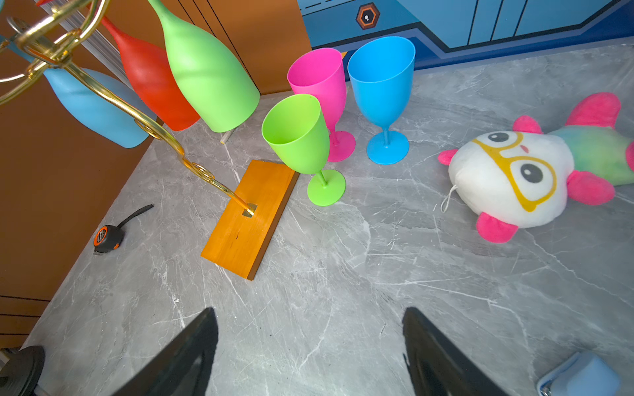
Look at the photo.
Operator: Should the TCP slide left or right to align with the plush toy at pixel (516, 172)?
A. left
B. right
Robot: B
Operator: Tell me whether the jaws would still fall short of the plush toy once pushed 7.8 centimetres along their axis.
A. Yes
B. No
Robot: A
